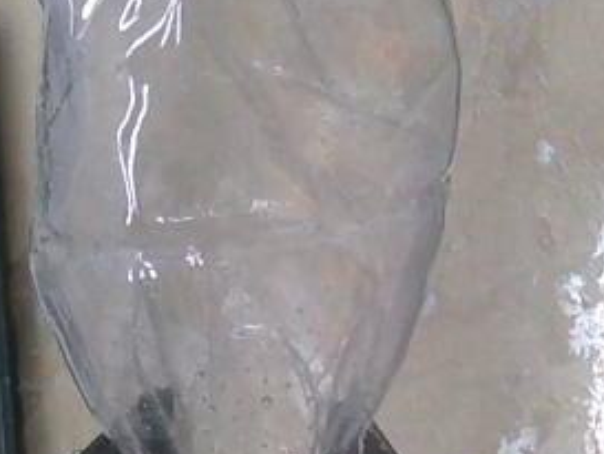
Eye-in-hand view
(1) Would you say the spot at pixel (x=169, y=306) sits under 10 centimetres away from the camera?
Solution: yes
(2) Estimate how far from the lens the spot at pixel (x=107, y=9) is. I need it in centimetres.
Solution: 7.8 centimetres
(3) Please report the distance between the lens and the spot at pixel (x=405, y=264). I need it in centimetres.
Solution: 8.7 centimetres
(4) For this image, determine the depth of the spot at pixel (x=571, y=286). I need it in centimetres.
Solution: 29.5 centimetres
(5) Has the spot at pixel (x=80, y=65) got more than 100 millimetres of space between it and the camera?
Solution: no
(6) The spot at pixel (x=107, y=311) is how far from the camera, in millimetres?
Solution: 79 millimetres
